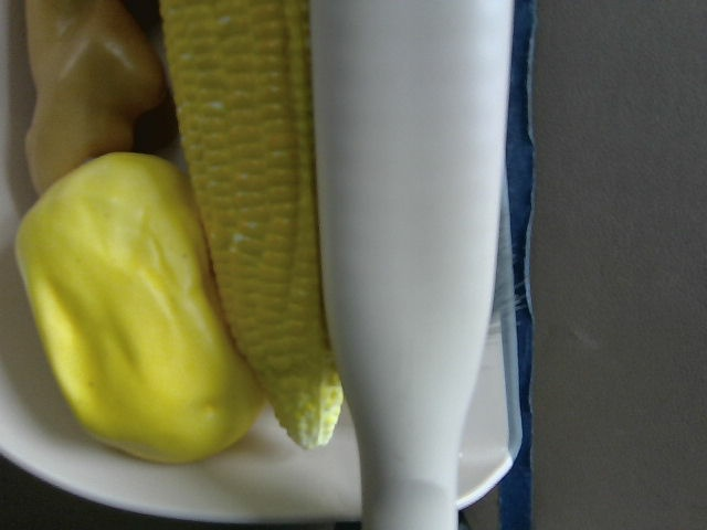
**Question:** Grasp planning: width of the yellow vegetable @ (152, 375)?
**Answer:** approximately 4.4 cm

**Question:** Estimate the actual length of the yellow vegetable @ (152, 375).
**Answer:** approximately 7.8 cm

**Question:** Looking at this photo, what's the depth of the yellow vegetable @ (152, 375)?
**Answer:** approximately 12.0 cm

